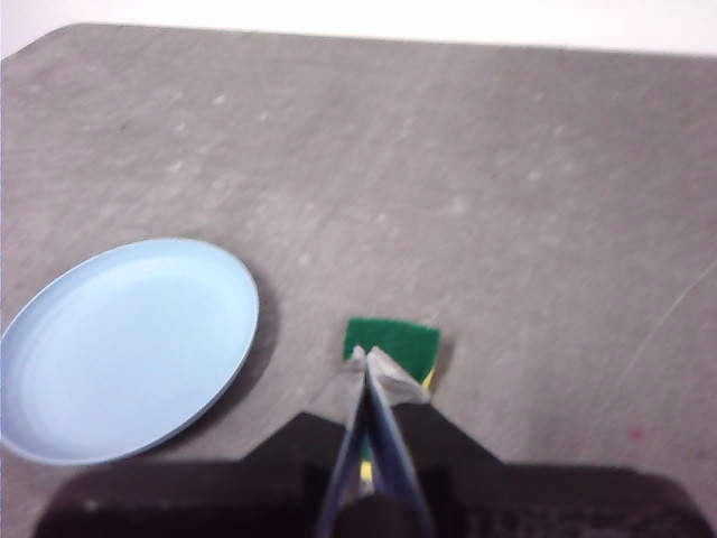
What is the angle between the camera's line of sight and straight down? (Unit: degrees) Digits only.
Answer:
43
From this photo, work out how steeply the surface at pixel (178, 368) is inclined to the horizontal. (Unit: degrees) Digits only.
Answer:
1
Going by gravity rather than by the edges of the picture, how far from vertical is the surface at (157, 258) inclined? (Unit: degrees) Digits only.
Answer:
53
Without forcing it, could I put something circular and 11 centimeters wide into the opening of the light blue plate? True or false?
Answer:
true
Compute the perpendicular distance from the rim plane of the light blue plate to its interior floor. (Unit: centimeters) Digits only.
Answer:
2
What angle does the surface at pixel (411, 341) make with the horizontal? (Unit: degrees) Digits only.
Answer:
20
